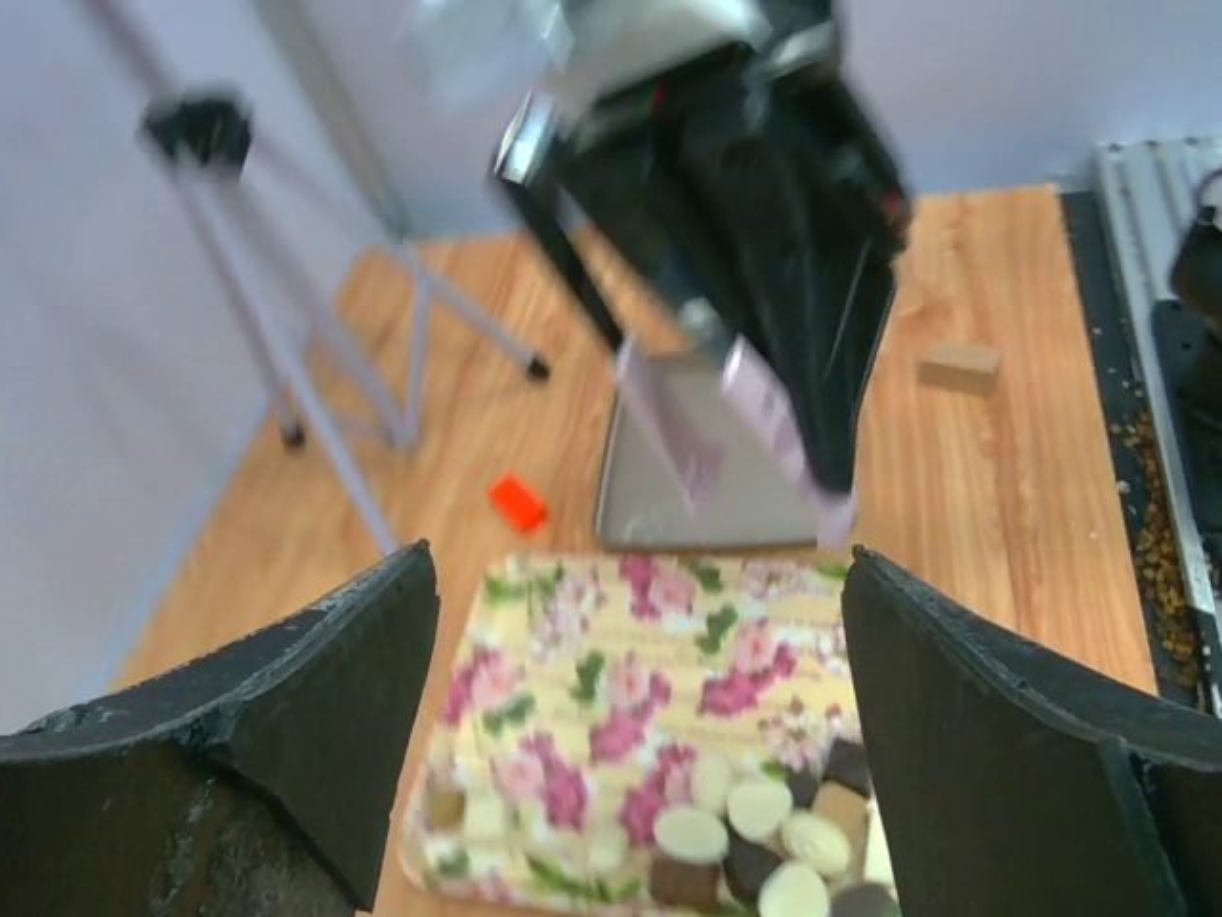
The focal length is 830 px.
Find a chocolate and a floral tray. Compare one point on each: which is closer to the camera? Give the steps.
Chocolate: pixel (842, 768), depth ≈ 44.2 cm
Floral tray: pixel (640, 663), depth ≈ 52.0 cm
Compare the depths: 44.2 < 52.0
Closer to the camera: chocolate
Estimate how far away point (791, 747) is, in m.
0.466
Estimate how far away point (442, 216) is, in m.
0.939
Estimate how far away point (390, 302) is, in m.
0.836
